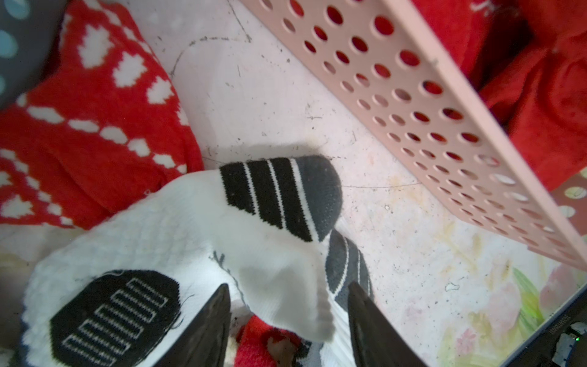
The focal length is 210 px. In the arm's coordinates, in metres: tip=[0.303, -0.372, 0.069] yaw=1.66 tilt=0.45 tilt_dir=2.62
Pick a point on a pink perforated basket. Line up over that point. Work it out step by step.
Pink perforated basket: pixel (367, 45)
Going straight down, the gripper lands at: (269, 246)
Gap right in the picture ≈ 0.030 m
Gap up in the picture ≈ 0.102 m
Picture right, in the arm's axes = (cos(yaw), sin(yaw)) = (cos(1.66), sin(1.66)) = (-0.089, 0.996)
Picture up, in the arm's axes = (-sin(yaw), cos(yaw)) = (-0.996, -0.089)
Move = gap right × picture right + gap up × picture up = 0.030 × (-0.089, 0.996) + 0.102 × (-0.996, -0.089) = (-0.104, 0.021) m
Target = tip + move = (0.303, -0.372) + (-0.104, 0.021) = (0.199, -0.351) m
Distance to move = √((-0.104)² + 0.021²) = 0.106 m
Lined up to begin with (within 0.02 m)? 0.106 ≥ 0.02, so no
